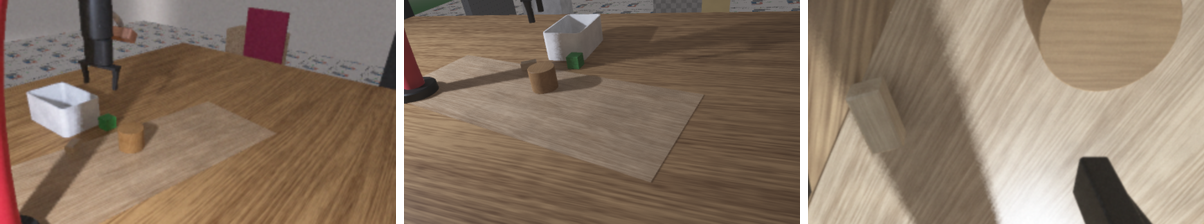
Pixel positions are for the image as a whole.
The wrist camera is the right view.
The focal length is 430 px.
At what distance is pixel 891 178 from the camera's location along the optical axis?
26.6 cm

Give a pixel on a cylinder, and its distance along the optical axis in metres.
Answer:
[1100, 13], 0.176 metres

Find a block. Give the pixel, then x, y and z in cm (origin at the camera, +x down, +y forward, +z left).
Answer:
(876, 115), at (0.2, 22.1, 6.8)

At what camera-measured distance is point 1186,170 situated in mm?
285

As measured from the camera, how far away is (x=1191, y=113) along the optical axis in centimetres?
26.3

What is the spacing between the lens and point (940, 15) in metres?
0.217

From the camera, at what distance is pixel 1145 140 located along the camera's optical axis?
27.0 centimetres

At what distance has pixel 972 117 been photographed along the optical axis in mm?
249

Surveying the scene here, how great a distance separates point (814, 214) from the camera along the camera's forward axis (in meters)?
0.275

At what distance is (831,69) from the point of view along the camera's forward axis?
0.741 ft
